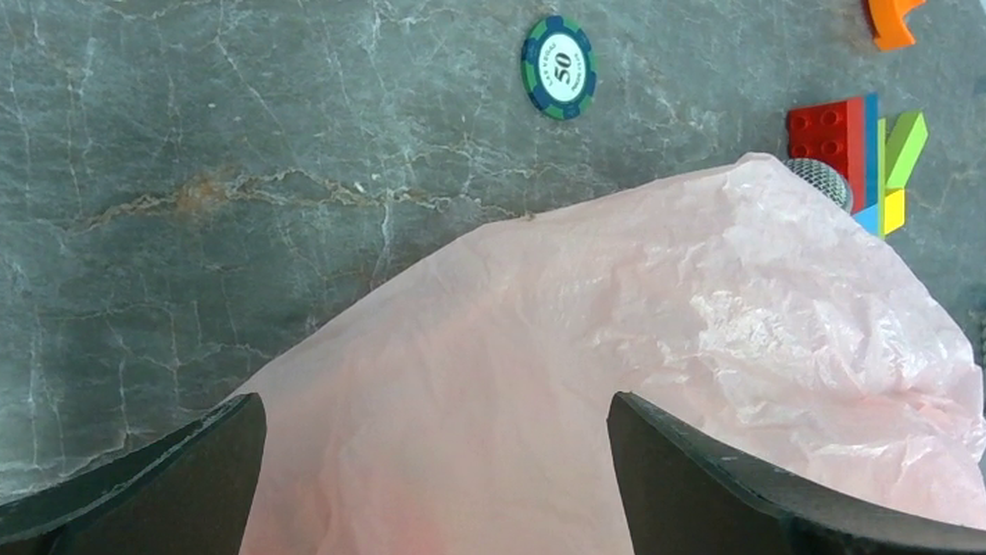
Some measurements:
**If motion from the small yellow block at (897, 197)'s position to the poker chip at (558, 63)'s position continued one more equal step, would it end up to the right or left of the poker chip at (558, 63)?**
left

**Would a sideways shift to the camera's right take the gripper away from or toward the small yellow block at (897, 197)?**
toward

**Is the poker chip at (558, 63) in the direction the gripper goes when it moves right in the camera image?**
yes

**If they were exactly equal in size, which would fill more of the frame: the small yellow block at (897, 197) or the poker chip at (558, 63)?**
the poker chip

